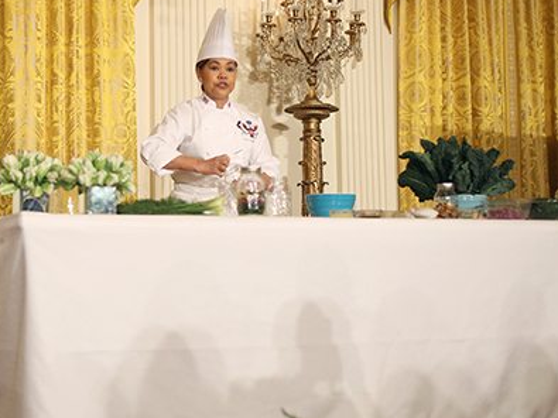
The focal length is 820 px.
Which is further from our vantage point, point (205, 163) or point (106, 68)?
point (106, 68)

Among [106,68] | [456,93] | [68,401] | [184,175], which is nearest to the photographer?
[68,401]

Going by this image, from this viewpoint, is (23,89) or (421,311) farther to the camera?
(23,89)

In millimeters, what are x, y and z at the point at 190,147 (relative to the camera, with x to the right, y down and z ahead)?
(-380, -262, 3485)

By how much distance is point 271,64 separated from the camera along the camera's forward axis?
447cm

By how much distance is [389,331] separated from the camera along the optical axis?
2.14 m

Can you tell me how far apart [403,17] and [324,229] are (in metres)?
3.03

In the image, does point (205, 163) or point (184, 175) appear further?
point (184, 175)

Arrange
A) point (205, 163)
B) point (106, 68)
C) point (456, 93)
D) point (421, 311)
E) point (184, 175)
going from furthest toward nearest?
point (456, 93) > point (106, 68) > point (184, 175) > point (205, 163) > point (421, 311)

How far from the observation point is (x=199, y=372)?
1945 millimetres

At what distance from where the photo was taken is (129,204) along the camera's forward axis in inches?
82.1

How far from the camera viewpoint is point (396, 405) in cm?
215

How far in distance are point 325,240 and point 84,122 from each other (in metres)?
2.36

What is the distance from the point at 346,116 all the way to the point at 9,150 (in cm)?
186

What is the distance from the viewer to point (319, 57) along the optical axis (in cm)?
423

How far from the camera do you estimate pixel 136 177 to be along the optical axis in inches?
166

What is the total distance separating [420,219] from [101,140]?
2.31m

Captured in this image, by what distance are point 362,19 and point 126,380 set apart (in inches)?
130

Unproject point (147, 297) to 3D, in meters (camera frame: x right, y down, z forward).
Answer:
(-0.31, 0.21, 1.92)

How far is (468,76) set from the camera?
16.1ft

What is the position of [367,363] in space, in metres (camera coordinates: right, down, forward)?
(0.23, 0.40, 2.11)

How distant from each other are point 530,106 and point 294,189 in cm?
167

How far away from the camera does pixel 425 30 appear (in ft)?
15.8
